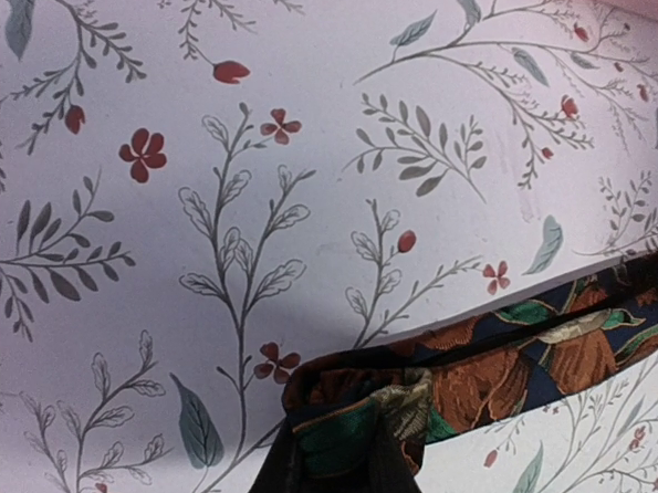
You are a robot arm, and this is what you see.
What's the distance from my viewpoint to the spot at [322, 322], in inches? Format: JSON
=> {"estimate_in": 4.6}
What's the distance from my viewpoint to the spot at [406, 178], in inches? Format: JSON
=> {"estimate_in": 4.9}
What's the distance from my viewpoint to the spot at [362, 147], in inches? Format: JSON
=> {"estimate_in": 4.8}
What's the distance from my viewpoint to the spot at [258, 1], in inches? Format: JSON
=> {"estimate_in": 4.6}
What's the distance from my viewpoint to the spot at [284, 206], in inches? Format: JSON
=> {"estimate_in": 4.6}
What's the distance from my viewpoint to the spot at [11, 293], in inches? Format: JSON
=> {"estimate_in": 3.9}
